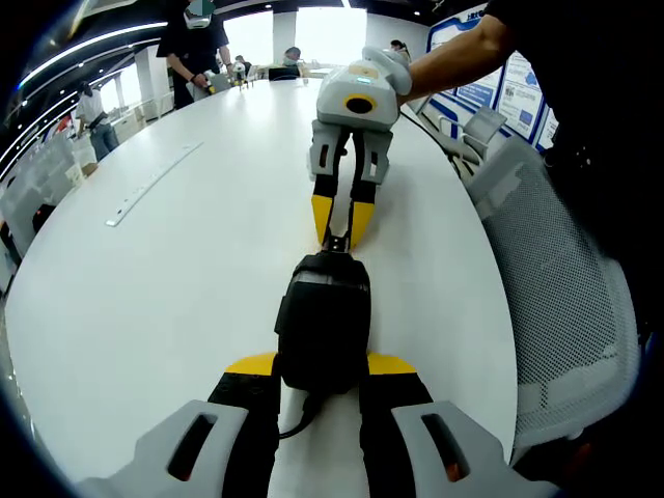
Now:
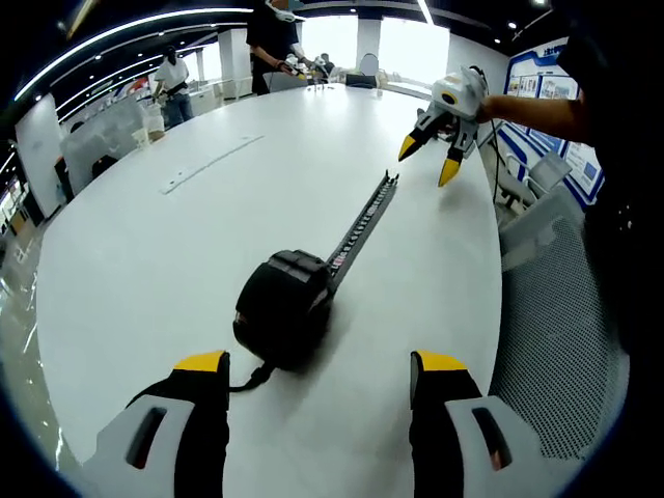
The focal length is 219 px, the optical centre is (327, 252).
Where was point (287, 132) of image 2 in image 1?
[226, 134]
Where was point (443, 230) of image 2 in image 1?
[417, 200]
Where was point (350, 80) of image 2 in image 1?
[273, 74]
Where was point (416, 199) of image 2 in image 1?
hidden
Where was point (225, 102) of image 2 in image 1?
[148, 123]
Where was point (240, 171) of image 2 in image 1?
[189, 184]
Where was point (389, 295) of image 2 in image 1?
[395, 274]
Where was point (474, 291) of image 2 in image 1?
[464, 249]
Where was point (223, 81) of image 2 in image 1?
[143, 103]
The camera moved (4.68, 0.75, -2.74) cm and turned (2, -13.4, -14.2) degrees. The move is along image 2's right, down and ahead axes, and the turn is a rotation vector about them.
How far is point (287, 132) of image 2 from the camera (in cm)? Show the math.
Same point in image 1: (226, 134)
Lens distortion: too large to triangulate
Estimated depth ≈ 54.5 cm
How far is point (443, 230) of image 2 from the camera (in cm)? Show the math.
Same point in image 1: (417, 200)
Lens distortion: too large to triangulate
Estimated depth ≈ 30.2 cm
